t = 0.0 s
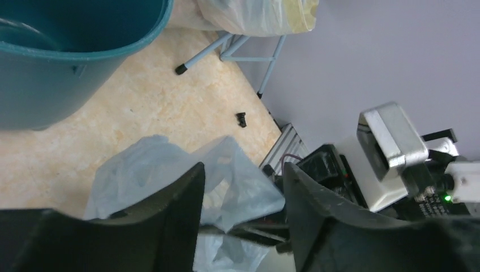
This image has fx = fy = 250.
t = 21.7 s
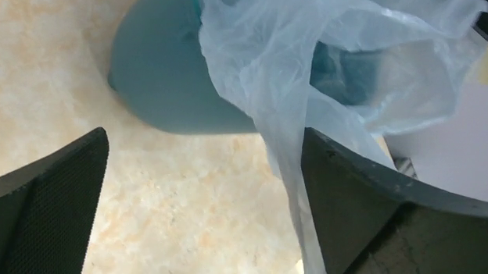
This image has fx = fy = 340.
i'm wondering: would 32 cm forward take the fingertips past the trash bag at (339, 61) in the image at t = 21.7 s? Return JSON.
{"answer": true}
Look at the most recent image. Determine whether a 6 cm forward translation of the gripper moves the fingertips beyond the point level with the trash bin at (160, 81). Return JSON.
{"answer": false}
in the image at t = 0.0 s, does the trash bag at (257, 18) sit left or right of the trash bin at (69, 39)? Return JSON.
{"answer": "right"}
